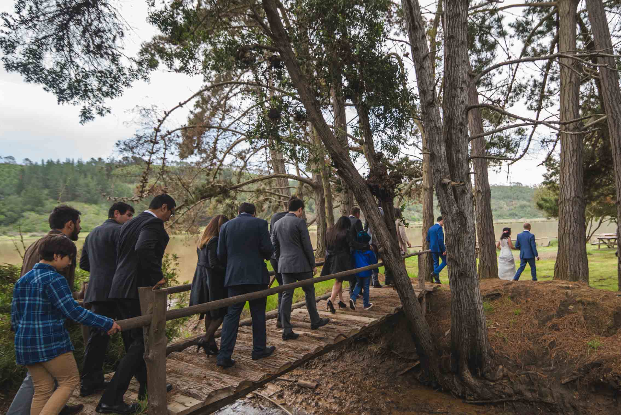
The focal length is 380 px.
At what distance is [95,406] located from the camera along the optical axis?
3473 mm

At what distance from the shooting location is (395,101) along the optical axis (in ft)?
19.1

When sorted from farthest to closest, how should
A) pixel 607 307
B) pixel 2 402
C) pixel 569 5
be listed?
pixel 569 5 > pixel 607 307 > pixel 2 402

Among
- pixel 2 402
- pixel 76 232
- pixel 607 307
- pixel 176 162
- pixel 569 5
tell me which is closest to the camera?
pixel 76 232

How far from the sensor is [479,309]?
17.4 feet

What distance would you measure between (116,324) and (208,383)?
132cm

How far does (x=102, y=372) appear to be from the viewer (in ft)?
12.8

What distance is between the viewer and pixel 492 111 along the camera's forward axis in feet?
32.6

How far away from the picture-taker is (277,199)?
13.8m

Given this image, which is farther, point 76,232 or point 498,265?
point 498,265

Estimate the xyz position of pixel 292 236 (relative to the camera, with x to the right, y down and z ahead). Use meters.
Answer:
(-0.22, 0.37, 4.97)

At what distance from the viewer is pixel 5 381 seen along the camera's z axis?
175 inches

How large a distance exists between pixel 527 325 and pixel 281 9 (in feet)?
20.9

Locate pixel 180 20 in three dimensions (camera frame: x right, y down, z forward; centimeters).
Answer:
(-178, -262, 560)

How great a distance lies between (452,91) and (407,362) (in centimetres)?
470

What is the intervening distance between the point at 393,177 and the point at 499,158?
1.58 metres

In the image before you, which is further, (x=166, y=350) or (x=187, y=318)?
(x=187, y=318)

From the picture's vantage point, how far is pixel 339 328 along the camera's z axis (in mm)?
5387

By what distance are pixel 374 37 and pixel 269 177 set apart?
15.6 feet

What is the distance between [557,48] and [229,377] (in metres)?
9.98

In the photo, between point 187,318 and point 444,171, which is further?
point 187,318

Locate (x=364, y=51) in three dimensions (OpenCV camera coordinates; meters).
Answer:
(0.81, -2.26, 5.50)

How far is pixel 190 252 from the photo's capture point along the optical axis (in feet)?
96.4
